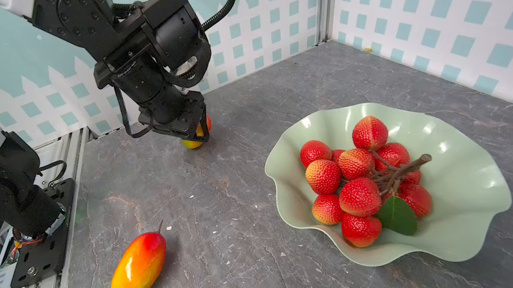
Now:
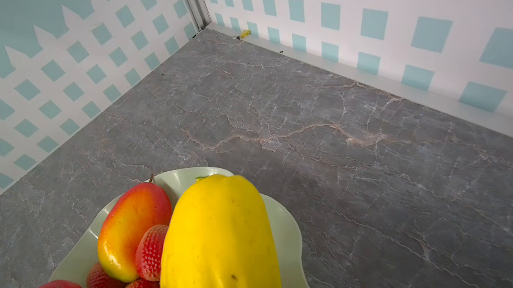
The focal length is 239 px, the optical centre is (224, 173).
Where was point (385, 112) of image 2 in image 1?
[505, 111]
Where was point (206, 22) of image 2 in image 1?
[327, 37]
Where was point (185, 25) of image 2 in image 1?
[309, 36]
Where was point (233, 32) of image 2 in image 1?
[355, 48]
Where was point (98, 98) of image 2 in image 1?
[231, 70]
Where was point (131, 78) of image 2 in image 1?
[258, 63]
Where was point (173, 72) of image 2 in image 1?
[306, 63]
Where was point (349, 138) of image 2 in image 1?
[476, 121]
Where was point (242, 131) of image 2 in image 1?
hidden
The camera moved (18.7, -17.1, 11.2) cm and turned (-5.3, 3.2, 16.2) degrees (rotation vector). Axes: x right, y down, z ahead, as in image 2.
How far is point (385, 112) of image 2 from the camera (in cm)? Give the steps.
In image 1: (505, 111)
Lens distortion: small
Without the rotation = (505, 111) rotated by (5.3, -3.2, -16.2) degrees = (456, 18)
Parallax in y = 18 - 112 = -94 px
Pixels from centre = 18 - 173 = -155 px
Depth = (focal length × move down - pixels from centre × move ahead) / parallax = (239 × (-17.1) - (-155) × 11.2) / (-94) = (-4086.9 - (-1736)) / (-94) = -2350.9 / (-94) = 25.0 cm
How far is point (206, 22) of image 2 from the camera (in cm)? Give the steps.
In image 1: (327, 37)
Lens distortion: small, but non-square pixels can throw off triangulation
Depth ≈ 57.7 cm
